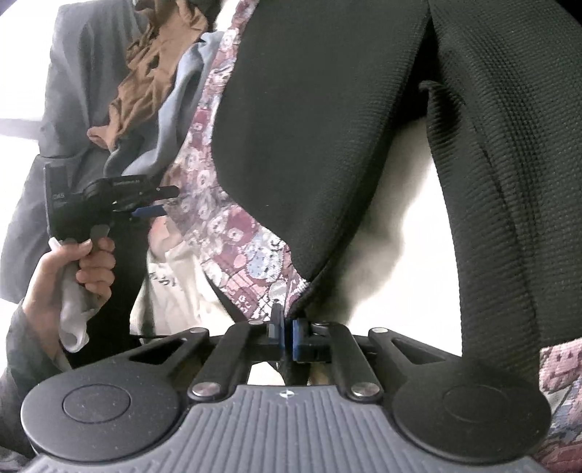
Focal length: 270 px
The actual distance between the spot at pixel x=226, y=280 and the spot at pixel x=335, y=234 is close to 107 mm.
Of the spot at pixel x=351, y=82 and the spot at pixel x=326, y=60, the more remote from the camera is the spot at pixel x=326, y=60.
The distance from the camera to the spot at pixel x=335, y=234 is 131 mm.
